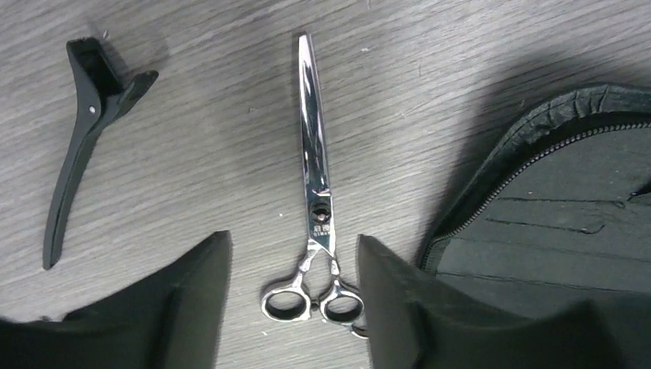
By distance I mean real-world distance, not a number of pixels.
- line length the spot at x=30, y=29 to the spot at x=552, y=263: 241 millimeters
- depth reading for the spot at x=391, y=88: 149 millimeters
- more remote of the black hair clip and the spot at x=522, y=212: the spot at x=522, y=212
